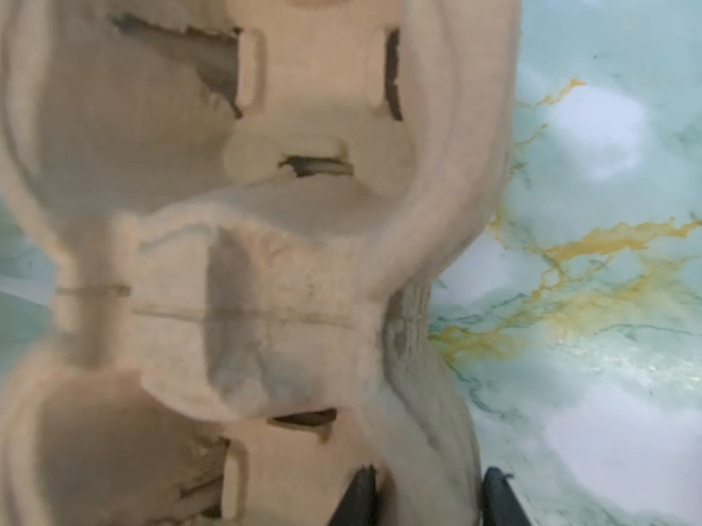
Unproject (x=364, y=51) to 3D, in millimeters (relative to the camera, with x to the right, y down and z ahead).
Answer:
(4, -50, 99)

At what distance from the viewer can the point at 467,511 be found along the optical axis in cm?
6.6

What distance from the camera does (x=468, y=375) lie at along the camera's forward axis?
0.129 m

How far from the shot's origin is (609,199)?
0.113 metres

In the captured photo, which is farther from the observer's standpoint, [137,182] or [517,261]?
[517,261]

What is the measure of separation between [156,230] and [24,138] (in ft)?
0.105

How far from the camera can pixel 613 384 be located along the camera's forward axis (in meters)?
0.111

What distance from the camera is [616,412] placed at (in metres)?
0.110

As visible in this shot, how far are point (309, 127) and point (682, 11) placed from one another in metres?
0.123

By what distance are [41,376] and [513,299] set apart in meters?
0.122

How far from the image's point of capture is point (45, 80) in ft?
0.289

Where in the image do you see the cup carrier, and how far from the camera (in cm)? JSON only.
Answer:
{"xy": [263, 294], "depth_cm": 7.7}

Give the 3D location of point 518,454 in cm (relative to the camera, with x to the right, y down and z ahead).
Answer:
(5.8, 6.2, 12.2)

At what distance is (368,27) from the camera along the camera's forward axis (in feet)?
0.322

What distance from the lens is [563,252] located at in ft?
0.386

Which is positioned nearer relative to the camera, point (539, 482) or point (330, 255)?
point (330, 255)

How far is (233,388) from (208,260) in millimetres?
22

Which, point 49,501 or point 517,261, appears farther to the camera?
point 517,261
